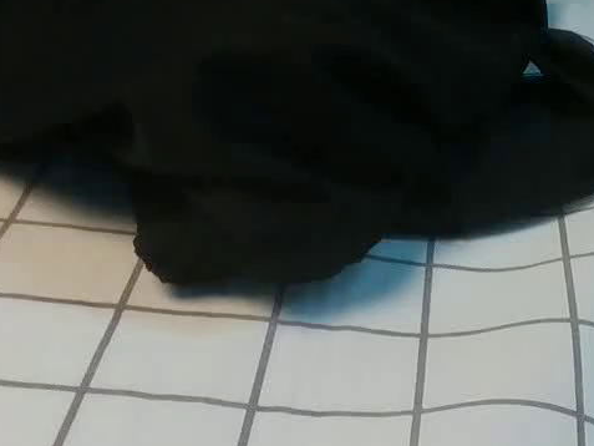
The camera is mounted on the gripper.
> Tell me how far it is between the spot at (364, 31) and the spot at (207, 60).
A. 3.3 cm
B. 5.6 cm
B
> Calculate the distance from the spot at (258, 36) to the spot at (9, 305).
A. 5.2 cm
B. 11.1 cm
B
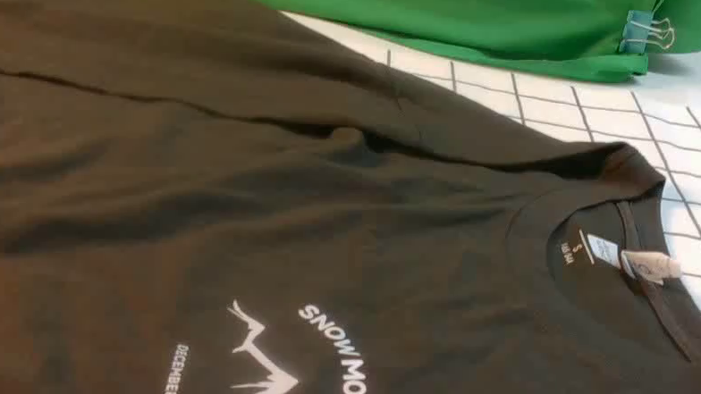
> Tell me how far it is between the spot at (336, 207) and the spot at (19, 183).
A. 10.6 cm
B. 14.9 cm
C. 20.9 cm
B
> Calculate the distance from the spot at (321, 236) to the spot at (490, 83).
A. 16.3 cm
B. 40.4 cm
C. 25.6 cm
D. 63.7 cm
C
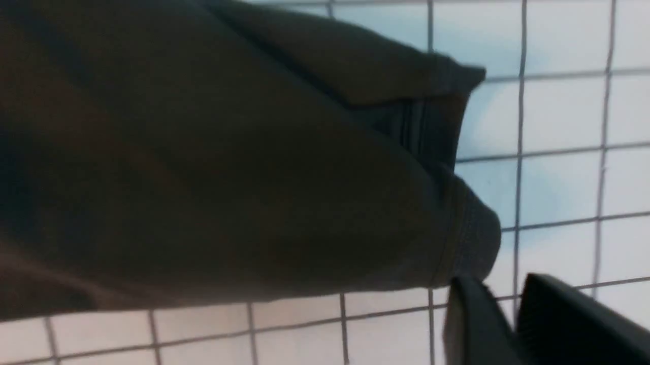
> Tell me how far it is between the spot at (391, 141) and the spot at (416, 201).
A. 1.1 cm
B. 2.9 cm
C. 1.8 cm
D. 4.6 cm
B
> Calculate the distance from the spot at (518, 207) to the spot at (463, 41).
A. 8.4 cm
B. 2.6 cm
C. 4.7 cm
A
